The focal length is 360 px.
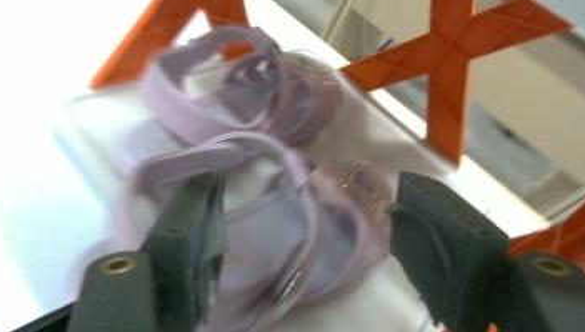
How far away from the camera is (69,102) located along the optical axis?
201 millimetres

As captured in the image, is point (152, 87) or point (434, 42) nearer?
point (152, 87)

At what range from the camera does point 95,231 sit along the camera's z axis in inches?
6.64

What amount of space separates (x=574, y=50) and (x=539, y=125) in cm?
28.2

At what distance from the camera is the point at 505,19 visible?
0.265 m

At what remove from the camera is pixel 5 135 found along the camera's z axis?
0.182 metres

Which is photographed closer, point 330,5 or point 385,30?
point 385,30

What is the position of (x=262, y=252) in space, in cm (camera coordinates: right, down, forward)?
(-1.5, 4.2, 17.5)

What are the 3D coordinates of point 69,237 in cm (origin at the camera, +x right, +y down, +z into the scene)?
(-10.4, 3.3, 16.2)

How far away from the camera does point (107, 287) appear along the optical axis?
0.192ft

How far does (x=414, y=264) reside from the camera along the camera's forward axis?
0.095 meters

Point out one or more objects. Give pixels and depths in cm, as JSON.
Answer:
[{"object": "orange brace", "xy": [447, 65], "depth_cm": 30.0}]

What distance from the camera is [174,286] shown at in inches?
2.74

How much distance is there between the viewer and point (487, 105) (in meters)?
1.468

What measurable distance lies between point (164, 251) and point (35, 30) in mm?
256

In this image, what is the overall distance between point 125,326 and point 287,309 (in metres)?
0.122

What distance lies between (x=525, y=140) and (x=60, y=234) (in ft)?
5.394

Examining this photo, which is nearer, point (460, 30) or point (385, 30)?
point (460, 30)
